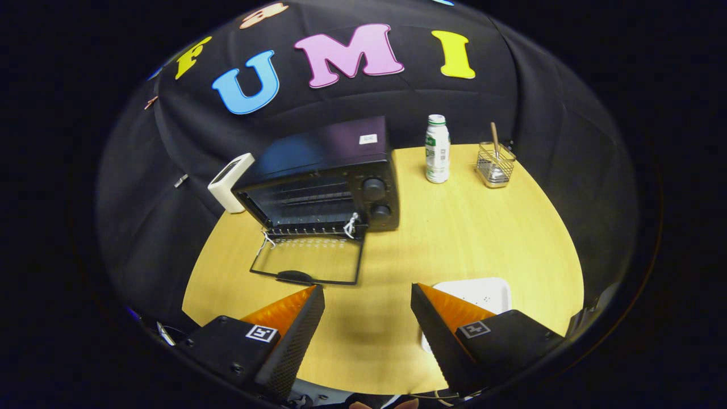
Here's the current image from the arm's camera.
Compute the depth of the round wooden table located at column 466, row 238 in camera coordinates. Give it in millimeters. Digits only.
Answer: 335
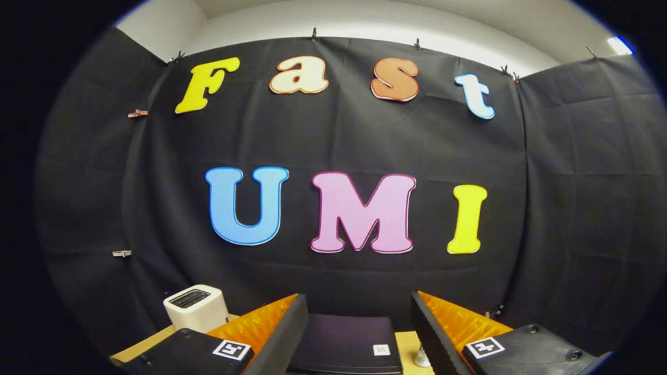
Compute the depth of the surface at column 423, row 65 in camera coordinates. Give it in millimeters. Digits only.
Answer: 825
